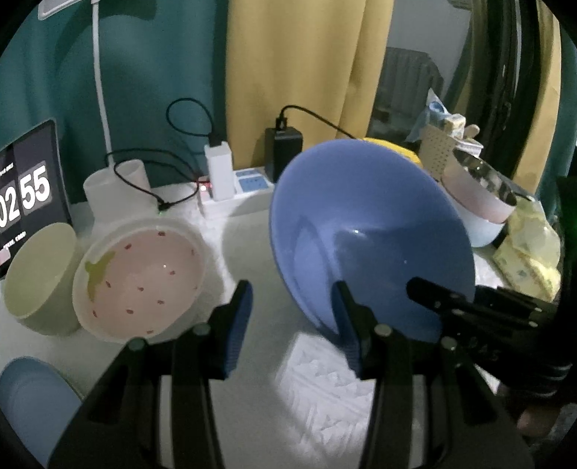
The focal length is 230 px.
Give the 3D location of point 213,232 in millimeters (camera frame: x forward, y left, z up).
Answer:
(252, 86, 2)

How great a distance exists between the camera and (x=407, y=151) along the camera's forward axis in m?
0.322

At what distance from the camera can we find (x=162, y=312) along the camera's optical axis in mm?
167

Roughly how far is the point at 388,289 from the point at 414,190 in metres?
0.093

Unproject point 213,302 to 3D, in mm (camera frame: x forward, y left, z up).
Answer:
(187, 66, -60)

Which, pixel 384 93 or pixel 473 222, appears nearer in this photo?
pixel 473 222

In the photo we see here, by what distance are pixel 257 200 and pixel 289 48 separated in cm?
19.9

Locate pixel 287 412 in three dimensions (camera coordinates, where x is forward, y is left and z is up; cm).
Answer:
(12.4, 0.1, -12.5)

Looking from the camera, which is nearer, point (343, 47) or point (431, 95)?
point (343, 47)

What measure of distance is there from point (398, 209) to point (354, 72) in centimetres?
21.0

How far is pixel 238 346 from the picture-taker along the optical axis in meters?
0.084

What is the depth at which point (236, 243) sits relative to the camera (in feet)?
0.799

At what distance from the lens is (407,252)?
19.6 cm

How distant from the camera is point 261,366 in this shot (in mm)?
150

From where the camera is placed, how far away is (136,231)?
17.8 centimetres

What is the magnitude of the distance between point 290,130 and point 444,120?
0.270m

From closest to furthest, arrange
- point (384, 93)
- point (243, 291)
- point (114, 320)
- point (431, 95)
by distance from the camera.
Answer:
1. point (243, 291)
2. point (114, 320)
3. point (431, 95)
4. point (384, 93)

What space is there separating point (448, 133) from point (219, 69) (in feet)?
1.235

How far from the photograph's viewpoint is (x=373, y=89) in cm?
27.6

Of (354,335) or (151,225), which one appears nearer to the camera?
(354,335)

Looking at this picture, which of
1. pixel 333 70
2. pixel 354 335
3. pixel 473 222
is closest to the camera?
pixel 354 335

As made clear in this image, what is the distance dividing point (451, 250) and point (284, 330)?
0.160m

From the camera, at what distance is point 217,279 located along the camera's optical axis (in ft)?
0.680
